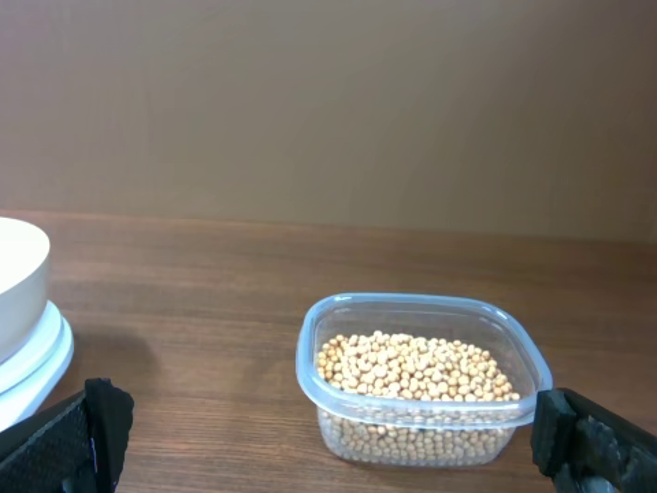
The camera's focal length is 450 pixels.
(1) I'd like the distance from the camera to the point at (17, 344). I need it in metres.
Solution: 0.303 m
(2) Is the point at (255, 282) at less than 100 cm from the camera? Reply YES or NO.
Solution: YES
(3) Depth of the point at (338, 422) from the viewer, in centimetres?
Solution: 26.7 cm
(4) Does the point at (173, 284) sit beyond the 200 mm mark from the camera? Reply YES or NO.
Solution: YES
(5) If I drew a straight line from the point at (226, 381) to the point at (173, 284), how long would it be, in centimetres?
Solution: 16.3 cm
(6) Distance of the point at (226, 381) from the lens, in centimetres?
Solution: 35.6 cm
